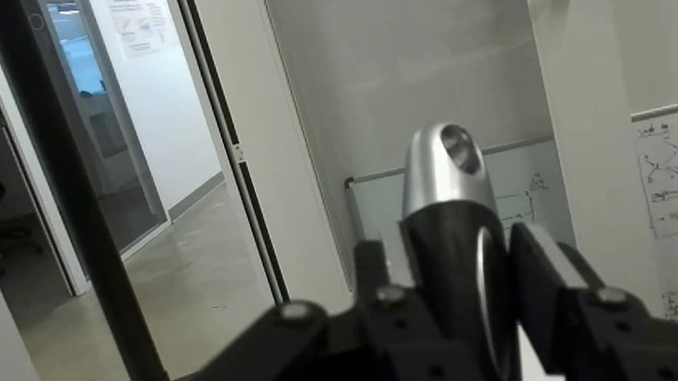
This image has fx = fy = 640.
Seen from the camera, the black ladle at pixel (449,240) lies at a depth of 0.16 metres.
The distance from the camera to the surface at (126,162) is 4.16 metres.
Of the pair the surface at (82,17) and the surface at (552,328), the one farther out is the surface at (82,17).
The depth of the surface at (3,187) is 3.79 metres.
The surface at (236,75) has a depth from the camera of 1.53 metres.
